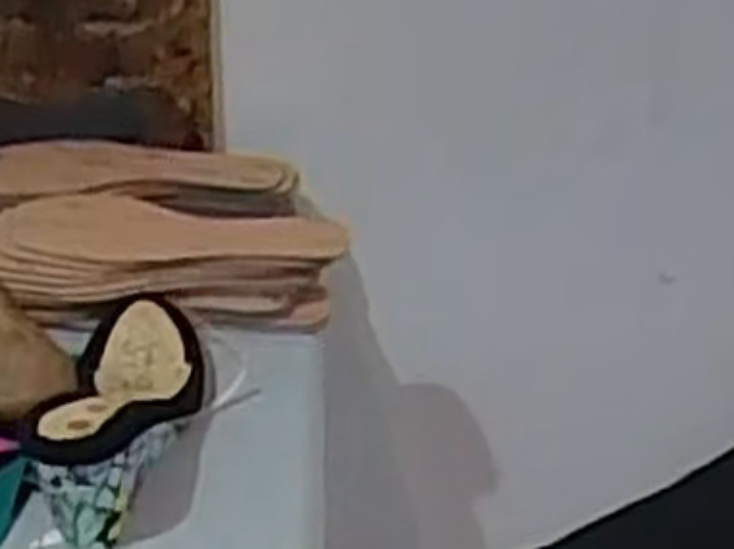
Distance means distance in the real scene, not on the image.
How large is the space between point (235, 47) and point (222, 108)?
54 millimetres

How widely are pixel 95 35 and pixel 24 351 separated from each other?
26.4cm

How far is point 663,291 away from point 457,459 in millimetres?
233

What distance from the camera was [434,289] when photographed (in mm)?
1114

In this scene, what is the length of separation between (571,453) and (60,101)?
55.2 cm

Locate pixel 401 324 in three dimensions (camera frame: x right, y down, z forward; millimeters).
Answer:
(26, 38, 1126)

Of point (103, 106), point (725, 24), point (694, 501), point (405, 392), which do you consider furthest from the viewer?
point (405, 392)

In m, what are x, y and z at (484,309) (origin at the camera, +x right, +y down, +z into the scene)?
(0.091, 0.027, 1.156)

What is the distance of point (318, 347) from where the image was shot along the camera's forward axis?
0.997m

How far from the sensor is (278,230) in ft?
3.309

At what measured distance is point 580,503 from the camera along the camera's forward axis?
53.75 inches

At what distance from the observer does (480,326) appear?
116.8cm

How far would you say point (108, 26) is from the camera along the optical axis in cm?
103.1

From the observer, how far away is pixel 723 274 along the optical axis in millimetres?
1198

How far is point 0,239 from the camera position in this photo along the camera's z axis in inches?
39.09

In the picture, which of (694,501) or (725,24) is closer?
(694,501)

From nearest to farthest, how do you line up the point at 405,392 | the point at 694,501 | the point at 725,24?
the point at 694,501 → the point at 725,24 → the point at 405,392

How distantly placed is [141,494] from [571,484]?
1.915 ft

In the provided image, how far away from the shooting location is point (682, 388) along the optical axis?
1.290 m

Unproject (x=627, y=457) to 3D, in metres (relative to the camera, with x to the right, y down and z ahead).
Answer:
(0.231, 0.164, 1.324)

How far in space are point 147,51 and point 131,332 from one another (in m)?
0.225

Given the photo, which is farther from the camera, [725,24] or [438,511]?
[438,511]

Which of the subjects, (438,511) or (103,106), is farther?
(438,511)
